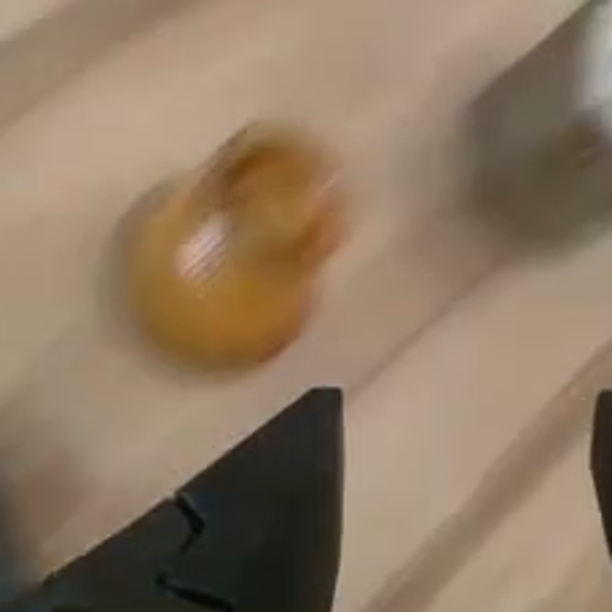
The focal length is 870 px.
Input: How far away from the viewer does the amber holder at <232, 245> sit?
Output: 22.8 cm.
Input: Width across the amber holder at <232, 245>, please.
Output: 6.5 cm.
